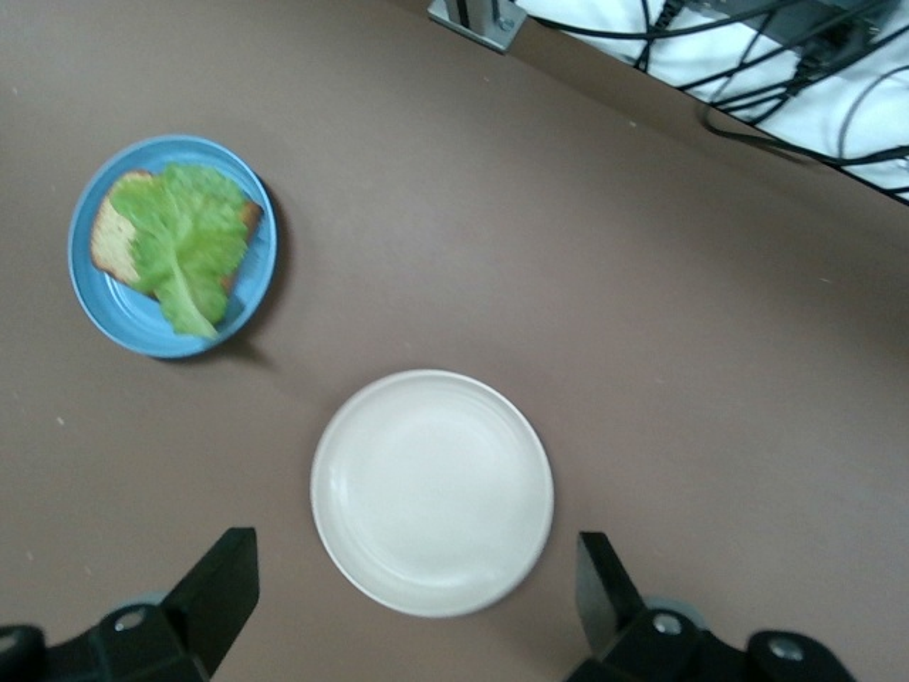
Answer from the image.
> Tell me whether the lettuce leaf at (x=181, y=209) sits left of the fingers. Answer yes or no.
yes
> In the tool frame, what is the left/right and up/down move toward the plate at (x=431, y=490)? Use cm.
Left 1.0 cm, down 10.0 cm.
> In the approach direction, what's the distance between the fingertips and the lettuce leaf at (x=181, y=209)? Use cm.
32.0 cm.
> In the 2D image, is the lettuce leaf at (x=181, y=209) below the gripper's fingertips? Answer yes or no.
No.
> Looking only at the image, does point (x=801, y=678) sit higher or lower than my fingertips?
Lower.
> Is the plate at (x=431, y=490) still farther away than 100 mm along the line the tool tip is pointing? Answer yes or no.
yes
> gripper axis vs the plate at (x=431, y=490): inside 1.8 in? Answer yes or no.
no
